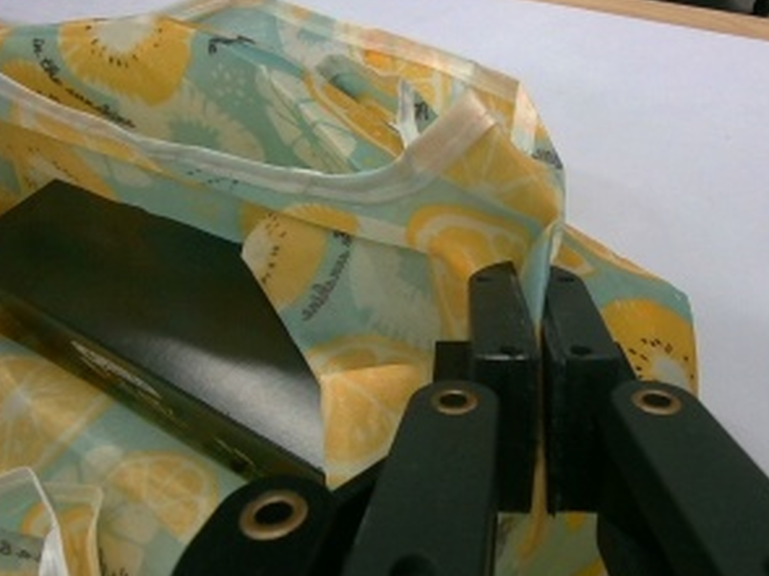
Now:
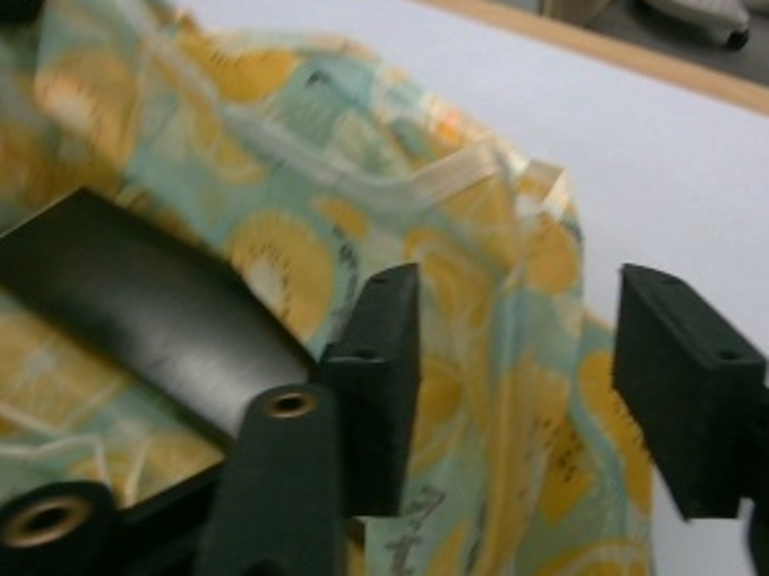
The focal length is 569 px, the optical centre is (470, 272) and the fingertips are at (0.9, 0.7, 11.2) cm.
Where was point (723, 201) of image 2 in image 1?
[761, 136]
